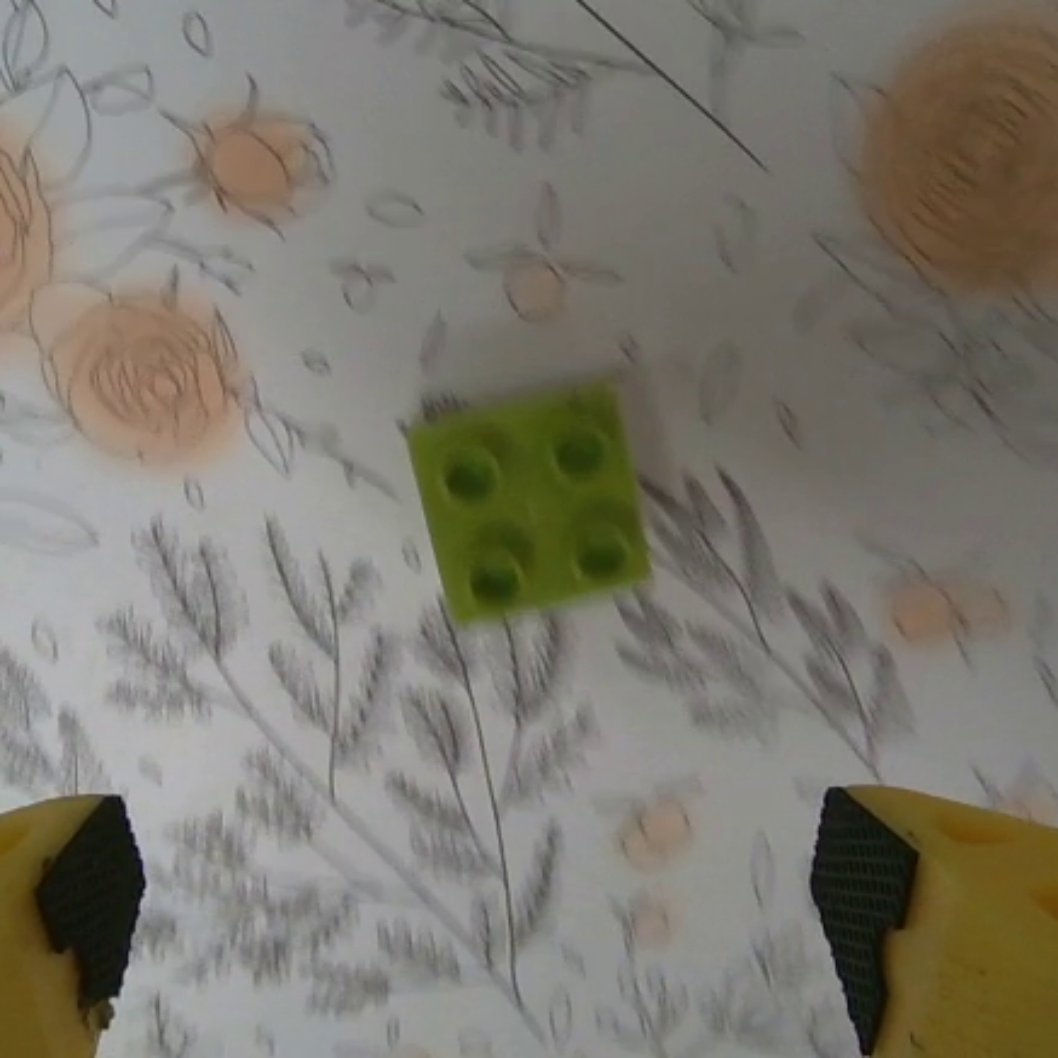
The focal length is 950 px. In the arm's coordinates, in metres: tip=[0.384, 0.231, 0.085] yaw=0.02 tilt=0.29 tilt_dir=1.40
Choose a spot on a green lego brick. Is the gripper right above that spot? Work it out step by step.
Green lego brick: at (526, 483)
Spot straight below the gripper: (449, 620)
Error right in the picture ≈ 0.011 m
Error up in the picture ≈ 0.027 m
Picture right, in the arm's axes = (cos(yaw), sin(yaw)) = (cos(0.02), sin(0.02)) = (1.000, 0.020)
Picture up, in the arm's axes = (-sin(yaw), cos(yaw)) = (-0.020, 1.000)
Move = error right × picture right + error up × picture up = 0.011 × (1.000, 0.020) + 0.027 × (-0.020, 1.000) = (0.010, 0.027) m
New position = tip + move = (0.384, 0.231) + (0.010, 0.027) = (0.394, 0.258) m
Distance to move = √(0.010² + 0.027²) = 0.029 m
Lined up (within 0.02 m)? 0.029 ≥ 0.02, so no
